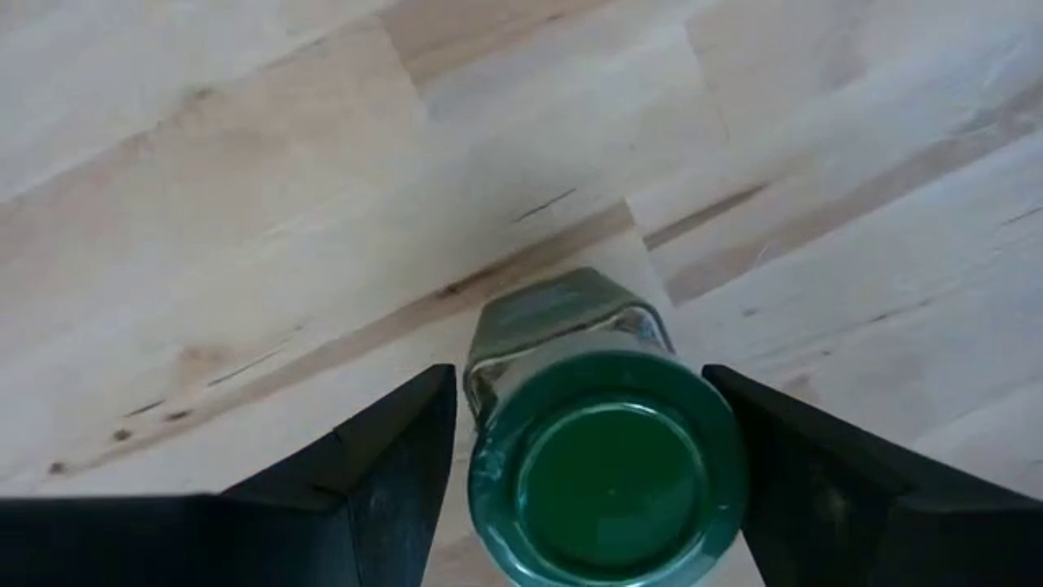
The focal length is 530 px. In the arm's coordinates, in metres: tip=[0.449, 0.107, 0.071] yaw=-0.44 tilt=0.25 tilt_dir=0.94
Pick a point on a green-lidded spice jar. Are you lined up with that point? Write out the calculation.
Green-lidded spice jar: at (607, 465)
Where the gripper would land: (582, 386)
Offset right in the picture: about 0.000 m
Offset up in the picture: about -0.004 m
Picture right, in the arm's axes = (cos(yaw), sin(yaw)) = (cos(-0.44), sin(-0.44)) = (0.905, -0.426)
Picture up, in the arm's axes = (-sin(yaw), cos(yaw)) = (0.426, 0.905)
Move = offset right * picture right + offset up * picture up = 0.000 * (0.905, -0.426) + (-0.004) * (0.426, 0.905) = (-0.002, -0.004) m
Target = tip + move = (0.449, 0.107) + (-0.002, -0.004) = (0.447, 0.103) m
Distance to move = sqrt((-0.002)^2 + (-0.004)^2) = 0.004 m
Lined up (within 0.02 m)? 0.004 < 0.02, so yes
